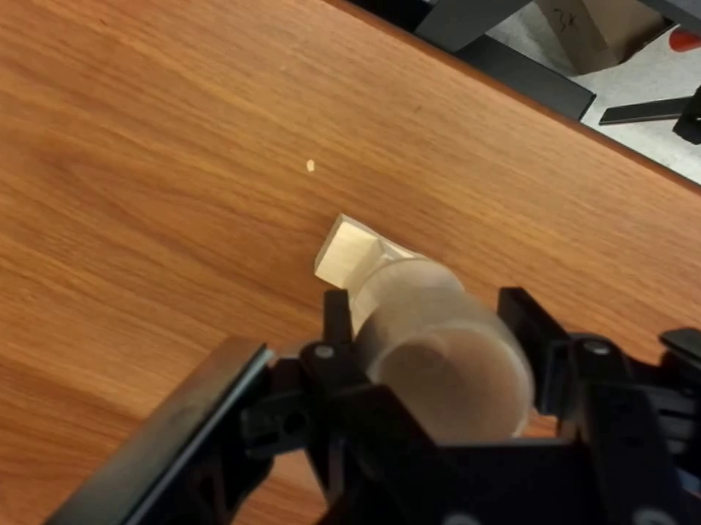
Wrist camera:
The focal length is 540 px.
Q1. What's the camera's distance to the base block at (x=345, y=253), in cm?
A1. Approx. 25.1 centimeters

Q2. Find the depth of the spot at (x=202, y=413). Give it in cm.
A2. Approx. 10.0 centimeters

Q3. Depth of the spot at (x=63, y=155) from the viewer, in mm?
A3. Approx. 264 millimeters

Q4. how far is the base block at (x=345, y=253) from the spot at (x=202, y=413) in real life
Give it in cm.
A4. Approx. 15.7 centimeters

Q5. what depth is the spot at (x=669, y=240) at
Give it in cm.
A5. Approx. 29.2 centimeters

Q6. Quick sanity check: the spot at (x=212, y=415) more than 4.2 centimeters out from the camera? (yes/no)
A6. Yes

